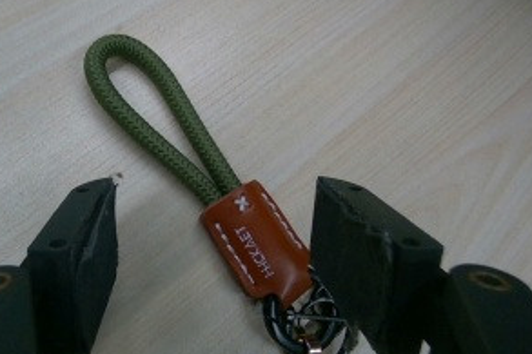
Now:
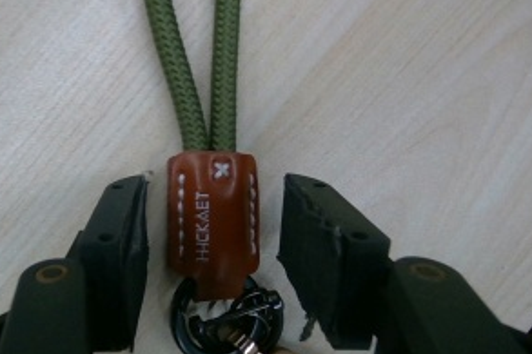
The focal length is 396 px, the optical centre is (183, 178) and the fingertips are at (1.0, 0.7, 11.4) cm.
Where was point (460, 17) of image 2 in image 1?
[437, 131]
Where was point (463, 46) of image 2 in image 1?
[440, 152]
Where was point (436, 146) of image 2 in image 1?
[419, 223]
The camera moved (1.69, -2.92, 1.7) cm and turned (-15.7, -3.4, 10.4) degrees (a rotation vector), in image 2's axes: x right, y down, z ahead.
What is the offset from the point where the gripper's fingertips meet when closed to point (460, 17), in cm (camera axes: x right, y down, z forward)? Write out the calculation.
In image 1: (437, 131)
Lens distortion: small
Without the rotation = (437, 131) rotated by (15.7, 3.4, -10.4) degrees = (473, -46)
Disparity in y = -46 - 17 = -63 px
Pixels from centre = -46 - 178 = -224 px
Depth = (focal length * move down - pixels from centre * move ahead) / disparity = (396 * (-2.92) - (-224) * 1.7) / (-63) = (-1156.32 - (-380.8)) / (-63) = -775.52 / (-63) = 12.3 cm
Right of the camera = (x - centre x) * depth / focal length = (460 - 183) * 12.3 / 396 = 8.6 cm
Down from the camera = (y - centre y) * depth / focal length = (17 - 178) * 12.3 / 396 = -5.0 cm
Offset = (right, down, depth) - fingertips = (8.6, -5.0, 12.3) - (1.0, 0.7, 11.4) = (7.6, -5.7, 0.9) cm
Would the fingertips close on that exact spot? no
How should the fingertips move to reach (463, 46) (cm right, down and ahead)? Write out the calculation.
In image 1: (440, 152)
Lens distortion: small
Without the rotation = (440, 152) rotated by (15.7, 3.4, -10.4) degrees = (476, -21)
Disparity in y = -21 - 46 = -67 px
Pixels from centre = -21 - 178 = -199 px
Depth = (focal length * move down - pixels from centre * move ahead) / disparity = (396 * (-2.92) - (-199) * 1.7) / (-67) = (-1156.32 - (-338.3)) / (-67) = -818.02 / (-67) = 12.2 cm
Right of the camera = (x - centre x) * depth / focal length = (463 - 183) * 12.2 / 396 = 8.6 cm
Down from the camera = (y - centre y) * depth / focal length = (46 - 178) * 12.2 / 396 = -4.1 cm
Offset = (right, down, depth) - fingertips = (8.6, -4.1, 12.2) - (1.0, 0.7, 11.4) = (7.6, -4.8, 0.8) cm
Would the fingertips close on that exact spot? no
